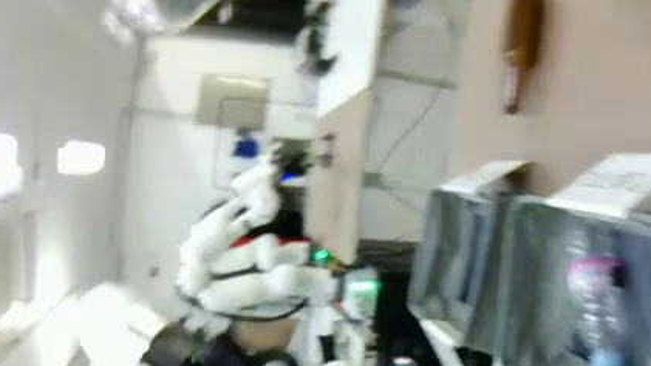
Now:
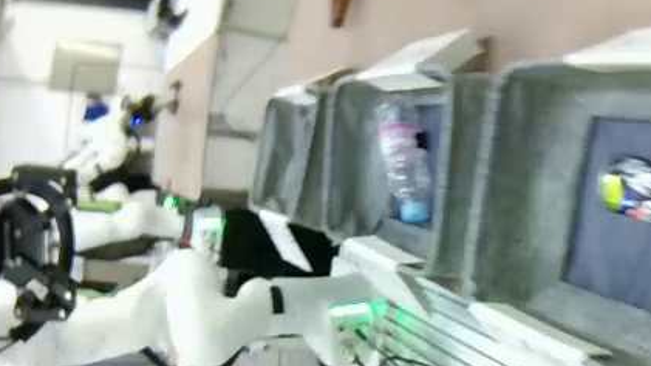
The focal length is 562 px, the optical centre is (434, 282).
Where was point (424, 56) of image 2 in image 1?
[633, 195]
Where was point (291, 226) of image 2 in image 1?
[458, 348]
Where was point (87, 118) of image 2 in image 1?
[236, 153]
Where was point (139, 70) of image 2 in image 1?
[289, 105]
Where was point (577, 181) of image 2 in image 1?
out of view
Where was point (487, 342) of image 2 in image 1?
out of view
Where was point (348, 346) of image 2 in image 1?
out of view
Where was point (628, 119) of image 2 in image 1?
out of view
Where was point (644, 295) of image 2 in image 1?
out of view
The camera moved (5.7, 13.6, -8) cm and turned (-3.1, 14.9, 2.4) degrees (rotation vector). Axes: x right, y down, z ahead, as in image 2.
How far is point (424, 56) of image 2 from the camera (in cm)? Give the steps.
Match in image 1: (633, 195)
Lens distortion: too large to triangulate
Estimated depth ≈ 58.1 cm
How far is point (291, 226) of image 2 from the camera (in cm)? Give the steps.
Match in image 1: (458, 348)
Lens distortion: small
With the camera's turn undone = (458, 348) rotated by (3.1, -14.9, -2.4) degrees = (312, 320)
Parallax in y = 320 - 226 = 94 px
Pixels from centre = 320 - 282 = 38 px
Depth = (focal length · move down - pixels from centre · move ahead) / parallax = (562 · 13.6 - 38 · (-8)) / 94 = (7643.2 - (-304)) / 94 = 7947.2 / 94 = 84.5 cm
